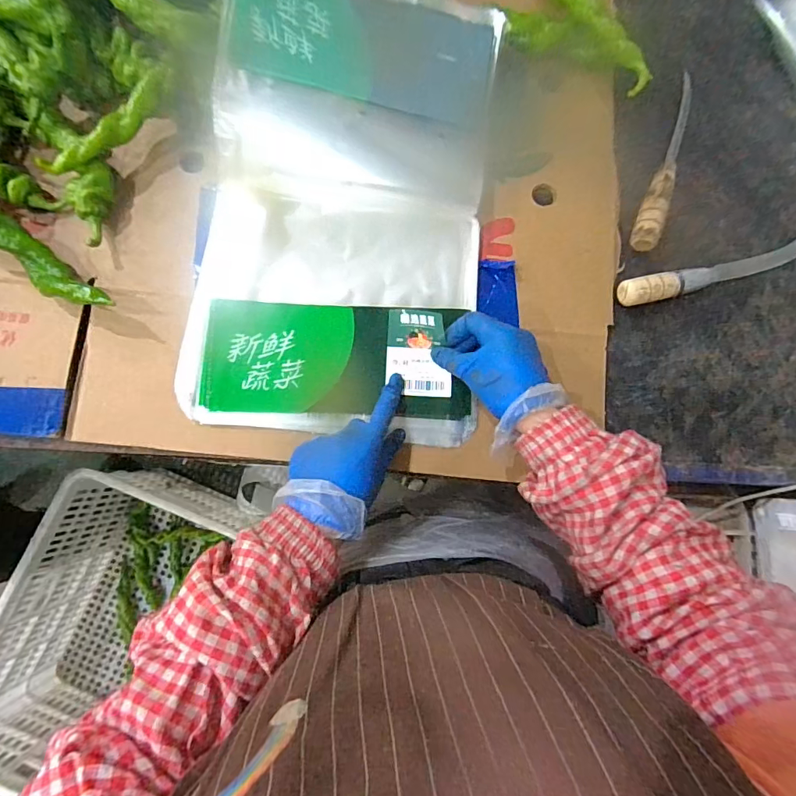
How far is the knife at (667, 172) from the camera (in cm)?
43.5
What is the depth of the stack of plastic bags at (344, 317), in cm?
40.3
